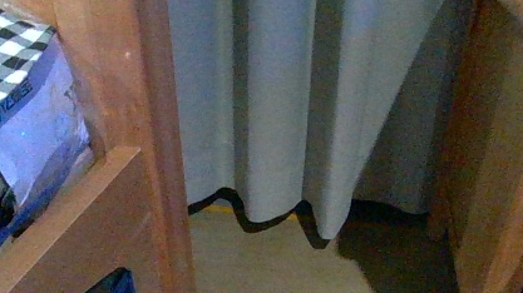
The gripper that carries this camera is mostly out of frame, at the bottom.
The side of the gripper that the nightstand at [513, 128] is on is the right.
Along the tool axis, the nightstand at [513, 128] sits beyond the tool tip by 34.5 cm.
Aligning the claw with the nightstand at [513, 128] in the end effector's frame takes 20.0 cm right and 11.5 cm down.
